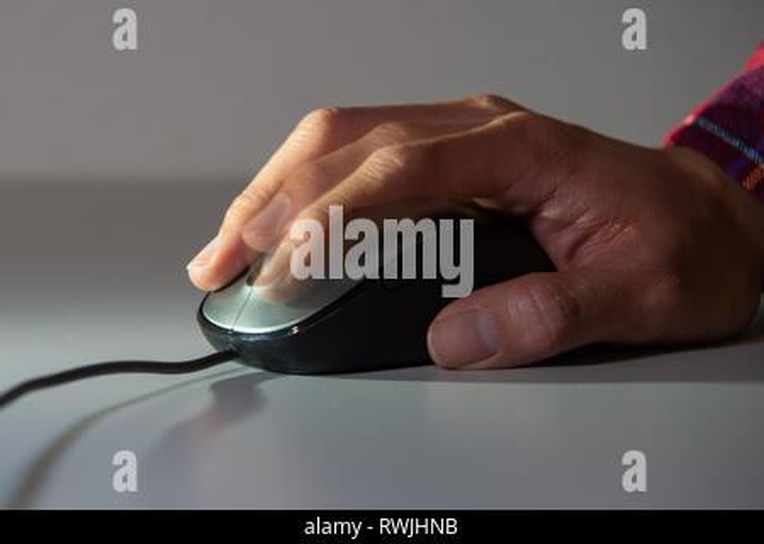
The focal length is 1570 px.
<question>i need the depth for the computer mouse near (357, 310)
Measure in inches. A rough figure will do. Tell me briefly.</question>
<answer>From where the picture was taken, the computer mouse near (357, 310) is about 17 inches away.</answer>
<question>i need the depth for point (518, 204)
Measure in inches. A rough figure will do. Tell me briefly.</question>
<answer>From where the picture was taken, point (518, 204) is about 18 inches away.</answer>
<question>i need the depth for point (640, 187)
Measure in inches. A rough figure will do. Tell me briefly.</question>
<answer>From where the picture was taken, point (640, 187) is about 19 inches away.</answer>
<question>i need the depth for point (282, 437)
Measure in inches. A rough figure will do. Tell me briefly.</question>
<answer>From where the picture was taken, point (282, 437) is about 16 inches away.</answer>
